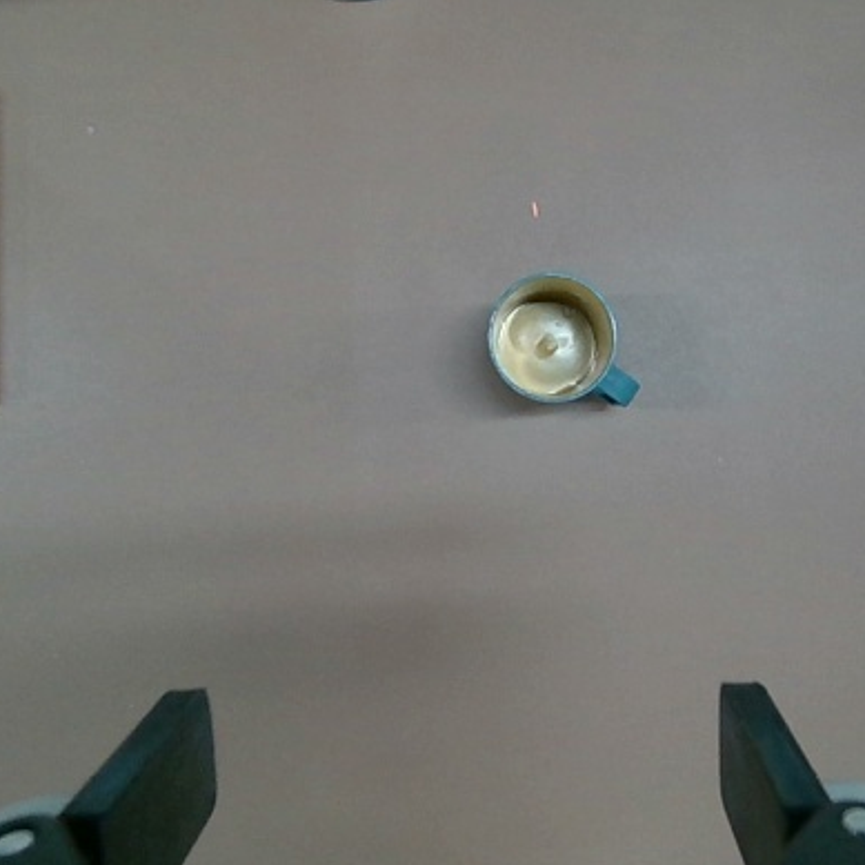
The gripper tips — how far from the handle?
~0.449 meters
